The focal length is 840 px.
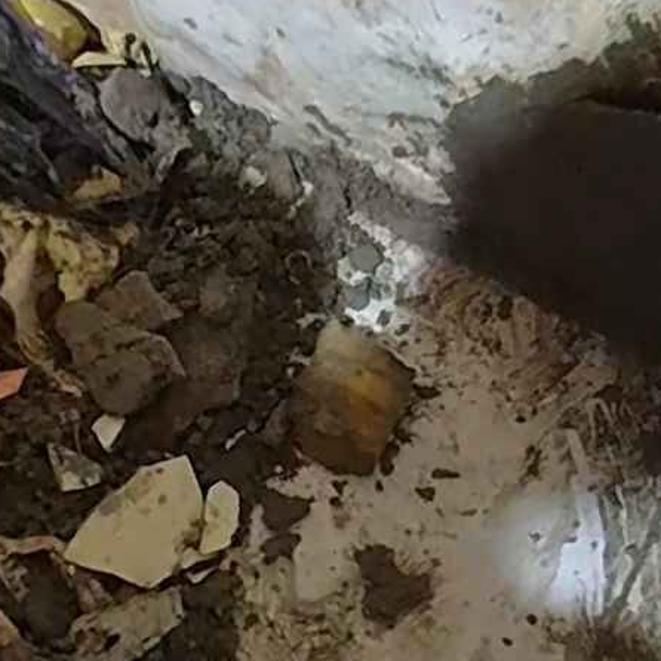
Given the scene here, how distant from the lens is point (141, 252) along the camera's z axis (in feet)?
1.828

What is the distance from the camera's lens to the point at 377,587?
0.503 meters

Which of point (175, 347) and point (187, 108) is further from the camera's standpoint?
point (187, 108)

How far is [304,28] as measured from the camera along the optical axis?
481mm

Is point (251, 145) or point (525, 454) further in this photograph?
point (251, 145)

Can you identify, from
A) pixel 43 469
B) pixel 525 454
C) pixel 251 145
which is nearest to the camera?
pixel 43 469

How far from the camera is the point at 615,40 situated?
365 mm

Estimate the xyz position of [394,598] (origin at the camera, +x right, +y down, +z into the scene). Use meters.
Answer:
(0.040, 0.164, 0.500)

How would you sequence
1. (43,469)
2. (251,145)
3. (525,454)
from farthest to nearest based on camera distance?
1. (251,145)
2. (525,454)
3. (43,469)

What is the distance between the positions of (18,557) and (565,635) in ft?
1.078

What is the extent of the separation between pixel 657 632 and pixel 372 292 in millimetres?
280

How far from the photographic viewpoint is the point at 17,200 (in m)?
0.508

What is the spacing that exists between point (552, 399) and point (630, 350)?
6.5 cm

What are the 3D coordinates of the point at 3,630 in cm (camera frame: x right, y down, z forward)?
(-18.5, 17.0, 46.6)

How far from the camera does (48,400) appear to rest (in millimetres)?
497

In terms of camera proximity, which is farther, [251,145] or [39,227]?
[251,145]

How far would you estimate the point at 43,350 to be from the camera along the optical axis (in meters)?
0.523

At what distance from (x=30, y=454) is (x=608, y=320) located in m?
0.376

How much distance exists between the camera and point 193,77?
606mm

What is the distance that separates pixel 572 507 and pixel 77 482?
0.997 feet

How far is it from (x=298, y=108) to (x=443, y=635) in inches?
13.74

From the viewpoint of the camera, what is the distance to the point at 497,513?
519 mm

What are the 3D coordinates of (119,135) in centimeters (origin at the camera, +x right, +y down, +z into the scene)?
(-13.7, -12.5, 56.0)
